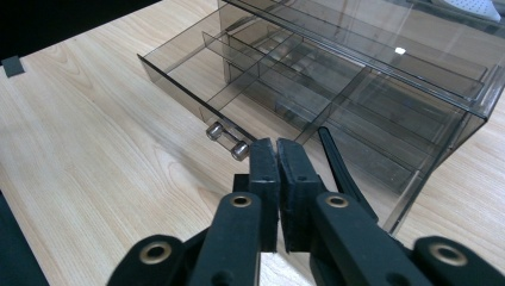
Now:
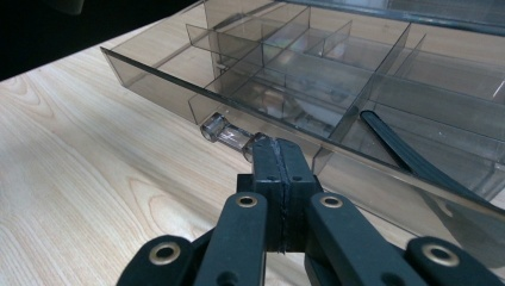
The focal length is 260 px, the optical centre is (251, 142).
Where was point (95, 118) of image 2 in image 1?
[126, 92]
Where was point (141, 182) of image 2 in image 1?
[162, 150]
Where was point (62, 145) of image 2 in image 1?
[101, 114]
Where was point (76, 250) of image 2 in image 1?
[119, 194]
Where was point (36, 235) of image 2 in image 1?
[90, 181]
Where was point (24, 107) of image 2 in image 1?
[67, 76]
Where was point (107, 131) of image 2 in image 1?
[136, 105]
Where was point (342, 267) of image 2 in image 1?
on the gripper
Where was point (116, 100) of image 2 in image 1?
[141, 77]
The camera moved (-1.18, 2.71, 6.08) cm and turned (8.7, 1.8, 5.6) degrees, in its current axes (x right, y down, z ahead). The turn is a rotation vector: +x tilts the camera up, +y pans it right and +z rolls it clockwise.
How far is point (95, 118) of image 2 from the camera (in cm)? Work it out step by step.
In image 1: (126, 92)
Lens distortion: small
With the camera's turn undone = (126, 92) rotated by (-8.7, -1.8, -5.6) degrees = (115, 144)
Shift in y = 144 − 118 = 26 px
Pixels from centre = 144 − 142 = 2 px
Depth = (focal length × move down − pixels from centre × move ahead) ÷ shift = (260 × 2.71 − 2 × 6.08) ÷ 26 = (704.6 − 12.16) ÷ 26 = 692.44 ÷ 26 = 26.6 cm
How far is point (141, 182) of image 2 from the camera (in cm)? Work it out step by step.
In image 1: (162, 150)
Lens distortion: small
With the camera's turn undone = (162, 150) rotated by (-8.7, -1.8, -5.6) degrees = (154, 200)
Shift in y = 200 − 182 = 18 px
Pixels from centre = 200 − 142 = 58 px
Depth = (focal length × move down − pixels from centre × move ahead) ÷ shift = (260 × 2.71 − 58 × 6.08) ÷ 18 = (704.6 − 352.64) ÷ 18 = 351.96 ÷ 18 = 19.6 cm
